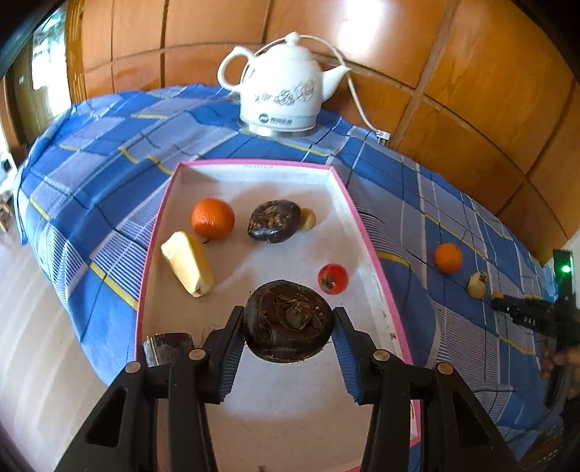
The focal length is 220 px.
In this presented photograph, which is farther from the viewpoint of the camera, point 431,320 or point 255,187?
point 255,187

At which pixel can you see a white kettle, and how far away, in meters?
(279, 84), 0.278 meters

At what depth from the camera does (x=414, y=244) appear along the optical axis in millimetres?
262

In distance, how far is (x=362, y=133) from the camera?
450mm

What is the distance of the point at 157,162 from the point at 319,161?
0.779 feet

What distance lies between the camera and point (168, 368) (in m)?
0.069

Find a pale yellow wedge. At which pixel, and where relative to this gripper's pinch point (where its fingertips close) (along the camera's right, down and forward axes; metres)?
(187,263), offset (-0.070, -0.027, 0.016)

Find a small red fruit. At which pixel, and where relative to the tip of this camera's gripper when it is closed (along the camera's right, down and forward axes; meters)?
[332,279], offset (0.036, -0.014, 0.043)

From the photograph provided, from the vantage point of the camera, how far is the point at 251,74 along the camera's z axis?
28.6 centimetres

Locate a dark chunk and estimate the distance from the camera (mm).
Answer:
(169,349), 109 mm

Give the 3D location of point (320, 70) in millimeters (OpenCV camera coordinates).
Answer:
(57, -319, 290)

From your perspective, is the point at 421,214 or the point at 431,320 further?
the point at 421,214

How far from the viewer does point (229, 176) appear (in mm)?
248

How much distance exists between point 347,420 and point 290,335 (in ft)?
0.339

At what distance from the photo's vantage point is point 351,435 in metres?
0.120

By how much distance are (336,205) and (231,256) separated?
134 millimetres

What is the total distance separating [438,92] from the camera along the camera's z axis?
310mm

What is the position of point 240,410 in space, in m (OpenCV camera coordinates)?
(-0.033, 0.108, 0.123)

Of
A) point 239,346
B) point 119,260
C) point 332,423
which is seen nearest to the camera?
point 239,346

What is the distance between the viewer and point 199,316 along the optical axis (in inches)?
6.18

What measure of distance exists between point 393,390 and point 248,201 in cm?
22.2
